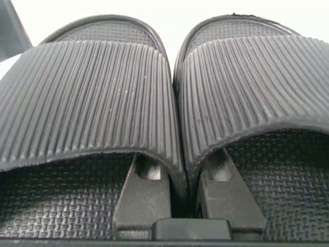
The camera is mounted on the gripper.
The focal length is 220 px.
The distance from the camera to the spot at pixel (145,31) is 13.9 cm.
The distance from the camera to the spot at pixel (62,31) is 12.9 cm.
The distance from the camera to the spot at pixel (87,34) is 13.3 cm.
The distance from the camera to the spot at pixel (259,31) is 14.1 cm.
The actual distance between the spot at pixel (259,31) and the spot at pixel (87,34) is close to 10.6 cm.
